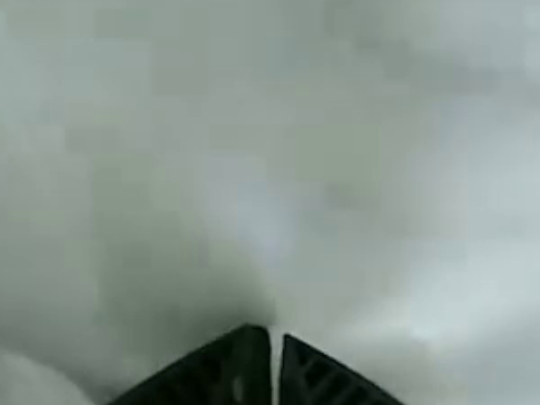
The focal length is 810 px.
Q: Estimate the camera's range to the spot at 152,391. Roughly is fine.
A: About 12cm.
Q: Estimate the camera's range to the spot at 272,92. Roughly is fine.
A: About 13cm.
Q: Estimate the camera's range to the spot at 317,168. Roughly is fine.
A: About 13cm.
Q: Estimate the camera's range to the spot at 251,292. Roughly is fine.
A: About 14cm.
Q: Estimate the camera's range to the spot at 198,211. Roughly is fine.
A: About 14cm.
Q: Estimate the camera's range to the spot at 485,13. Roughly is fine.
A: About 12cm.
